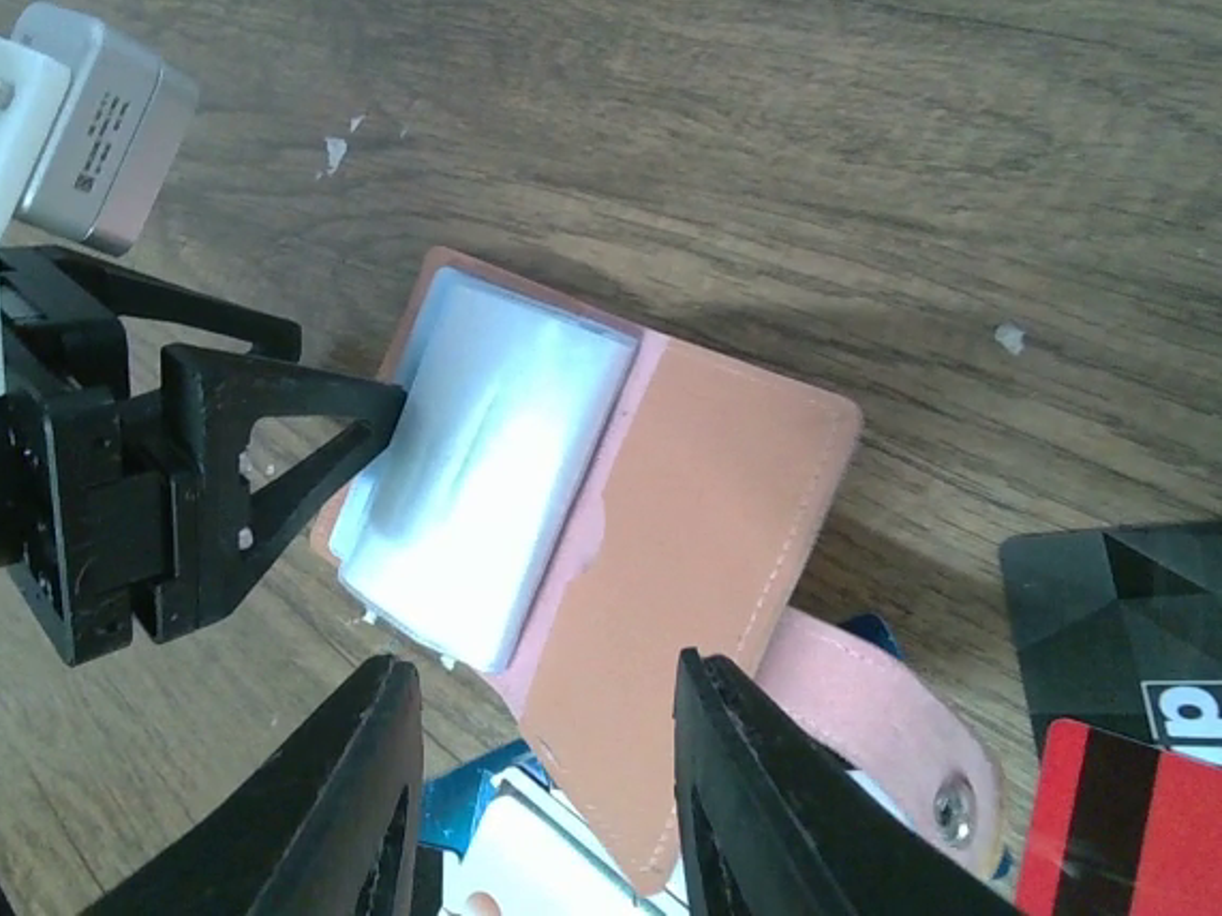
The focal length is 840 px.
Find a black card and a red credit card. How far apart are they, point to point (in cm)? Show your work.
Black card: pixel (1116, 611), depth ≈ 15.7 cm
Red credit card: pixel (1124, 842), depth ≈ 15.0 cm
Offset in the image plane ≈ 4.0 cm
Depth offset = 15.7 - 15.0 = 0.7 cm
Straight-line distance = √(offset in the image plane² + depth offset²) = √(4.0² + 0.7²) = 4.1 cm
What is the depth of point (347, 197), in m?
0.29
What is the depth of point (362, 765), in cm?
7.1
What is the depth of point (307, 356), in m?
0.29
